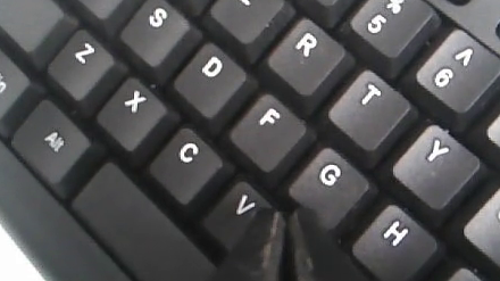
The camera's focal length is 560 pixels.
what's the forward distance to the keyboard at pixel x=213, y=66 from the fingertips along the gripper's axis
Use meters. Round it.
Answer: 0.03
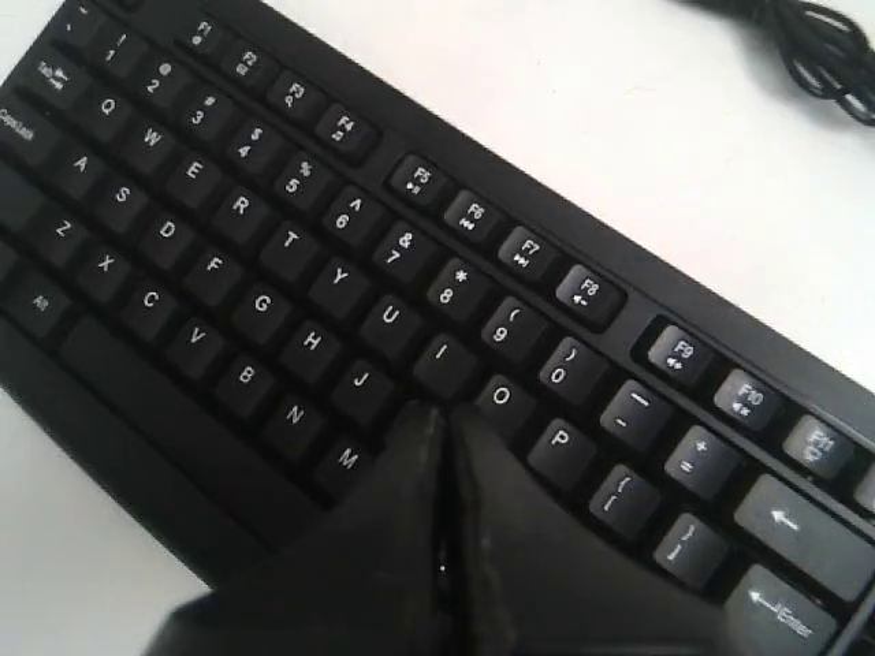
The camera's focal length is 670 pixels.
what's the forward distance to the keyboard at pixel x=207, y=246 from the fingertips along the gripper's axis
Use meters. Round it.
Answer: 0.09
